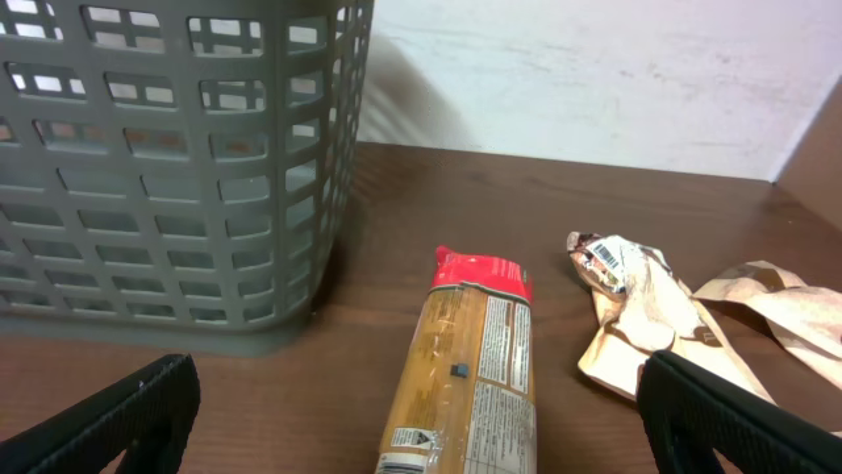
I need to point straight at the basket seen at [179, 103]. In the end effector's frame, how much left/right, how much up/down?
Left: 0.095 meters; up: 0.049 meters.
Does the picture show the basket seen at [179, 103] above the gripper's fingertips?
Yes.
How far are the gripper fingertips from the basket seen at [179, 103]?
0.147 meters.
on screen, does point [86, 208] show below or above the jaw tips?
Above.
